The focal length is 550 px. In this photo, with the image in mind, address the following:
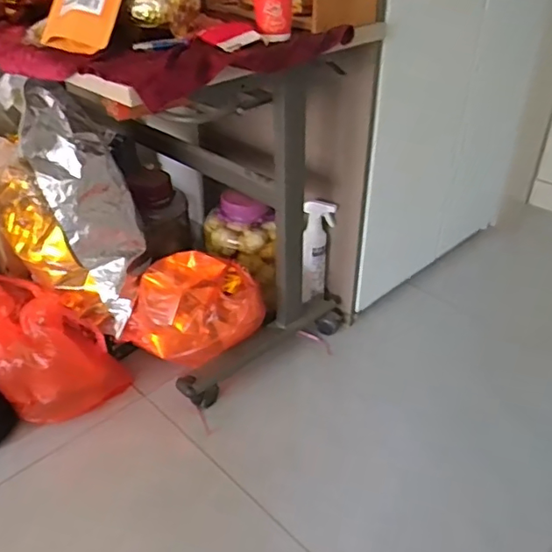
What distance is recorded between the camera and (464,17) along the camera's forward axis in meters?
1.346

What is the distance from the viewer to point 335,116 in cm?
118.5

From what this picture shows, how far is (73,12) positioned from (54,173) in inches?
12.51

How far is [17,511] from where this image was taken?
3.177 feet

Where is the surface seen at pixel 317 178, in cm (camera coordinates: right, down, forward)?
(9.9, -23.2, 129.6)

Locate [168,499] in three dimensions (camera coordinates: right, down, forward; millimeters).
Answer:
(-199, 415, 1014)

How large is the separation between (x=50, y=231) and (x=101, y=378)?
0.319 m

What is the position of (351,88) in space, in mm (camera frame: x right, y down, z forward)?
(157, -388, 1129)

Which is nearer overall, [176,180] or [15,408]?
[15,408]

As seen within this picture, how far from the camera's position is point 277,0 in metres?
0.843

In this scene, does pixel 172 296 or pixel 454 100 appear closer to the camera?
pixel 172 296

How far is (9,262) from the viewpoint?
1330 millimetres

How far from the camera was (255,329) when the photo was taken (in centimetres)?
123.3

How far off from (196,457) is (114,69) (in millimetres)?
728

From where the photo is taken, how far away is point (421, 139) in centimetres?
150.2

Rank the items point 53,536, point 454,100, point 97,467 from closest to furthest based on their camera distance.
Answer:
1. point 53,536
2. point 97,467
3. point 454,100

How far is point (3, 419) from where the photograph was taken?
1.091m

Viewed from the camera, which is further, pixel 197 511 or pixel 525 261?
pixel 525 261

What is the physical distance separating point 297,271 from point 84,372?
0.534 meters

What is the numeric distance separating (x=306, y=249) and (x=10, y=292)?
0.702 meters

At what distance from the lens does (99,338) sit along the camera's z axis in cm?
127.1

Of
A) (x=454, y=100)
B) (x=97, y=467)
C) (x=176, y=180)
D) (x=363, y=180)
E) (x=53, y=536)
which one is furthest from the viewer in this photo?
(x=176, y=180)

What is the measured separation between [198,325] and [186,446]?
0.244 metres
